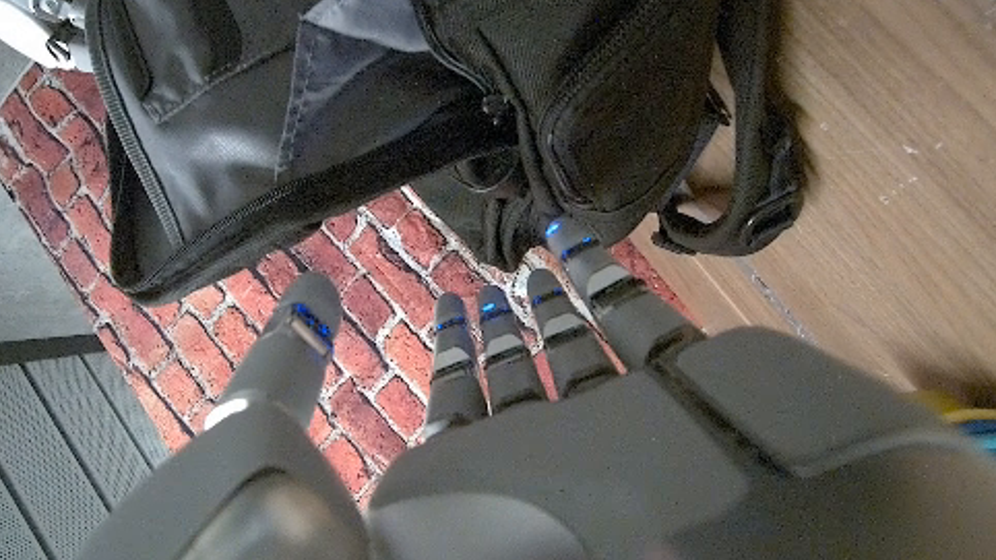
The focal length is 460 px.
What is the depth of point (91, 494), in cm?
139.2
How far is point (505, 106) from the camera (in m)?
0.199
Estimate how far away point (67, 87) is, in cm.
89.0
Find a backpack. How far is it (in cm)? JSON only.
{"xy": [350, 52], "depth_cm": 18.3}
